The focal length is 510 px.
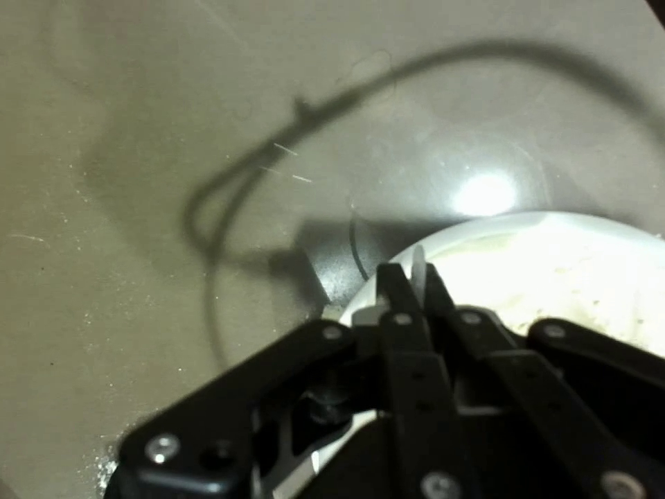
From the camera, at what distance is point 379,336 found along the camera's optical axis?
12.1cm

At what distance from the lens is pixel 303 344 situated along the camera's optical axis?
0.377 feet

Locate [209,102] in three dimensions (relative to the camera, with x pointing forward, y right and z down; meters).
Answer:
(0.277, -0.068, -0.081)

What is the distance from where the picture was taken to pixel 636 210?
0.23 metres

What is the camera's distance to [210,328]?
0.929 ft

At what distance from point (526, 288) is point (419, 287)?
0.204 feet

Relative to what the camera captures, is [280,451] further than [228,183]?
No

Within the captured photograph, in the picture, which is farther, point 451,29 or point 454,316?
point 451,29

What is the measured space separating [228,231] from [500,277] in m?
0.15

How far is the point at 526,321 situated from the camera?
0.20 meters

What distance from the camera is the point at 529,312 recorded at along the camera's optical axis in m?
0.20

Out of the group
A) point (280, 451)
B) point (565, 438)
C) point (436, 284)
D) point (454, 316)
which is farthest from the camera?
point (436, 284)

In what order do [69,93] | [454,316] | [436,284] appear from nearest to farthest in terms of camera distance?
[454,316] < [436,284] < [69,93]

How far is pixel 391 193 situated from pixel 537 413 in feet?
0.59

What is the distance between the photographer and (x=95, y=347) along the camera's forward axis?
29.9 cm

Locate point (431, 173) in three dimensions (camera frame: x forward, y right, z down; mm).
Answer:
(254, 49, -38)

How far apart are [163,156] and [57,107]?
0.250 ft

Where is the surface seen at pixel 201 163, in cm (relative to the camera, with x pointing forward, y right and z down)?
(28.0, -7.2, -4.8)

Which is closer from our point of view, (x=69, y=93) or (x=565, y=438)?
(x=565, y=438)

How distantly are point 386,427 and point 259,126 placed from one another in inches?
8.45

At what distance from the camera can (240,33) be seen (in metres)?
0.27

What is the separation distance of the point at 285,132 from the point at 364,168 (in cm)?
4.7

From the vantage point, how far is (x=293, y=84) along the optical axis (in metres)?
0.27
